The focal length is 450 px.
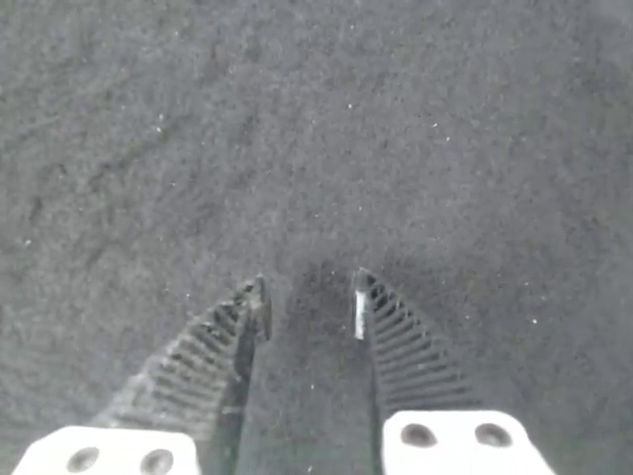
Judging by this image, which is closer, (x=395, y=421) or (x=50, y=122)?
(x=395, y=421)

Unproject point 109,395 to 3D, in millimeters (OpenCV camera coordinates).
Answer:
(-61, 50, 138)

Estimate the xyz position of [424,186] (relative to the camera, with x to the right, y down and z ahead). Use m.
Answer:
(0.035, -0.014, 0.138)

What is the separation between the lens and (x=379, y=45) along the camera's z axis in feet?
0.451

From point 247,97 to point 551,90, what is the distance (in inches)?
3.68

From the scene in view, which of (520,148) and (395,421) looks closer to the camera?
(395,421)

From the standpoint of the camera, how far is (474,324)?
0.457ft

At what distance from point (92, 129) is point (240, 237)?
55mm

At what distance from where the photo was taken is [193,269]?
0.450 feet

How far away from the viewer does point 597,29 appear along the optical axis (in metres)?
0.139

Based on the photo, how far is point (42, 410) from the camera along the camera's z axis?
0.449 feet

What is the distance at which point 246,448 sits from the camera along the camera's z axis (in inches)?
5.44

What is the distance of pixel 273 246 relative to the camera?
0.137 m

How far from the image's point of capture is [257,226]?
137 millimetres

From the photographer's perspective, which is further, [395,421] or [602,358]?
[602,358]

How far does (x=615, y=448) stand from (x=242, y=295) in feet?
0.422

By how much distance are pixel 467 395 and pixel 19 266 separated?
0.425 ft

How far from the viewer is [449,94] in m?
0.138

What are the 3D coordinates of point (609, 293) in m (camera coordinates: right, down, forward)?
(0.093, 0.020, 0.141)

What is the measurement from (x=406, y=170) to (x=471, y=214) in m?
0.024

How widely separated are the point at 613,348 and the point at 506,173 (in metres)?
0.065
